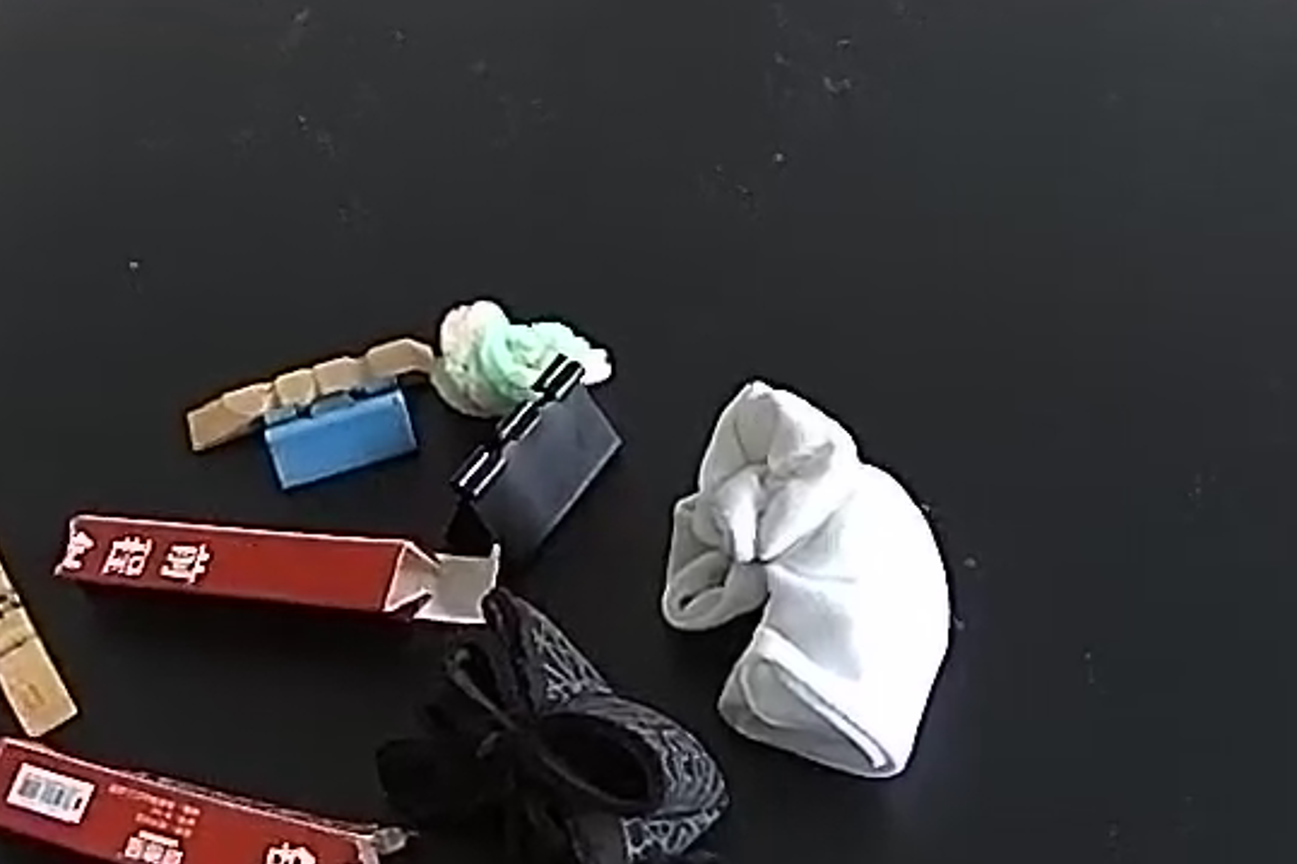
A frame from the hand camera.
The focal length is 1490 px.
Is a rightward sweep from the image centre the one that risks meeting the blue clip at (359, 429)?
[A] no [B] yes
[A] no

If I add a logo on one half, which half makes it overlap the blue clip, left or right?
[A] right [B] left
[B] left

